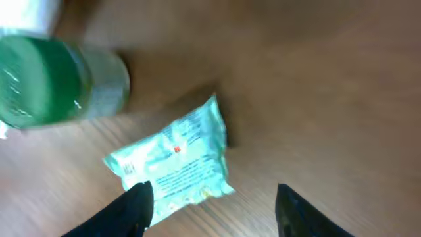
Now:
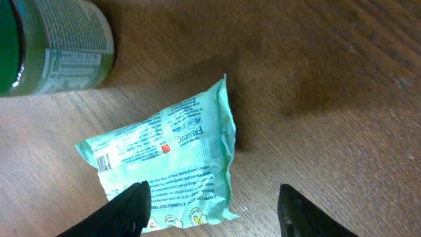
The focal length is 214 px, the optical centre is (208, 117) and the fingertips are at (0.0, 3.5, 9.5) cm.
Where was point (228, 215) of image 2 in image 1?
[226, 187]
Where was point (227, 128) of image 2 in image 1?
[219, 128]
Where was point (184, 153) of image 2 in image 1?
[191, 149]
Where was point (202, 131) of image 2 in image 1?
[202, 132]
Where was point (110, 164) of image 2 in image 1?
[134, 168]
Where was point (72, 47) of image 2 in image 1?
[106, 85]
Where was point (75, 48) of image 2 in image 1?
[108, 85]
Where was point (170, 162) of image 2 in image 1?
[181, 158]
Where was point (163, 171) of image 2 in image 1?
[177, 165]
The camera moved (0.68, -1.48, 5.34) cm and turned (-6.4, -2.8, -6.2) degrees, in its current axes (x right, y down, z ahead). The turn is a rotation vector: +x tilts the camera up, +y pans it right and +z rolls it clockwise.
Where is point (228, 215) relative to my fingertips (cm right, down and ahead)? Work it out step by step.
Match in image 1: (226, 187)
Lens distortion: small
With the camera's turn undone = (226, 187) rotated by (6.4, 2.8, 6.2) degrees = (230, 164)
Disparity in y = 164 - 215 = -51 px
Pixels from centre = 164 - 117 = 47 px
Depth = (focal length * move down - pixels from centre * move ahead) / disparity = (214 * (-1.48) - 47 * 5.34) / (-51) = (-316.72 - 250.98) / (-51) = -567.7 / (-51) = 11.1 cm
Right of the camera = (x - centre x) * depth / focal length = (228 - 208) * 11.1 / 214 = 1.0 cm
Down from the camera = (y - centre y) * depth / focal length = (215 - 117) * 11.1 / 214 = 5.1 cm
Offset = (right, down, depth) - fingertips = (1.0, 5.1, 11.1) - (0.0, 3.5, 9.5) = (1.0, 1.6, 1.6) cm
Would the fingertips close on that exact spot? no
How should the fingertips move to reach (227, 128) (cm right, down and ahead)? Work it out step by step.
Match in image 1: (219, 128)
Lens distortion: small
With the camera's turn undone = (219, 128) rotated by (6.4, 2.8, 6.2) degrees = (230, 106)
Disparity in y = 106 - 128 = -22 px
Pixels from centre = 106 - 117 = -11 px
Depth = (focal length * move down - pixels from centre * move ahead) / disparity = (214 * (-1.48) - (-11) * 5.34) / (-22) = (-316.72 - (-58.74)) / (-22) = -257.98 / (-22) = 11.7 cm
Right of the camera = (x - centre x) * depth / focal length = (227 - 208) * 11.7 / 214 = 1.0 cm
Down from the camera = (y - centre y) * depth / focal length = (128 - 117) * 11.7 / 214 = 0.6 cm
Offset = (right, down, depth) - fingertips = (1.0, 0.6, 11.7) - (0.0, 3.5, 9.5) = (1.0, -2.9, 2.2) cm
Would the fingertips close on that exact spot? no
